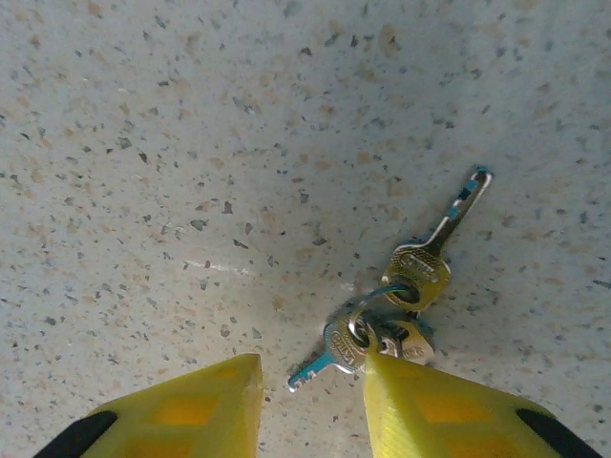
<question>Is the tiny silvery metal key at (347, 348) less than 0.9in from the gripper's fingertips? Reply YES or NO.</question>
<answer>YES</answer>
